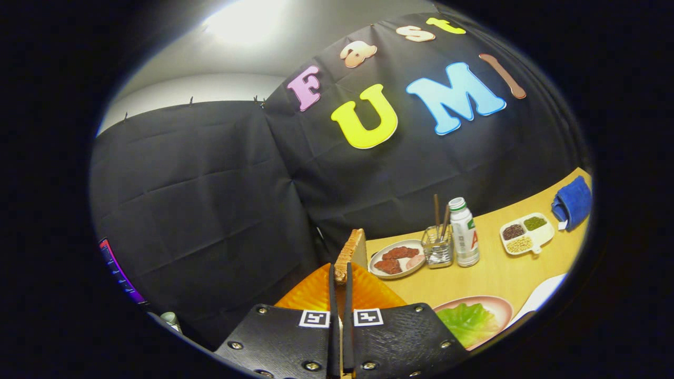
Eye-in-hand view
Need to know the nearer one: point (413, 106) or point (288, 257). point (413, 106)
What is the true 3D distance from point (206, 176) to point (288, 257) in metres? roughly 0.647 metres
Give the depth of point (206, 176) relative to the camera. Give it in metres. roughly 0.649 metres
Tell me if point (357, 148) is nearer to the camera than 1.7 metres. yes
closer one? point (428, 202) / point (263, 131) point (428, 202)
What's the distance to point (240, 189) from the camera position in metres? roughly 0.779 metres
